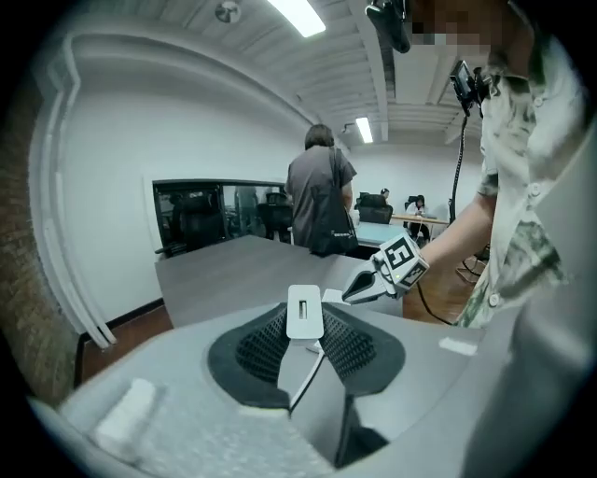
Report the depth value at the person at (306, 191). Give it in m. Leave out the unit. 0.878
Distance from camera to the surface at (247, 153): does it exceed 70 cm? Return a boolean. true
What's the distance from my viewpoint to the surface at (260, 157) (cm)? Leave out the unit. 197.4
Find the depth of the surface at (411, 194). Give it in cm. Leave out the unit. 287.0
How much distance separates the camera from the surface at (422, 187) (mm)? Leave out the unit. 2692
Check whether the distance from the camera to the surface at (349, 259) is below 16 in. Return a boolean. false
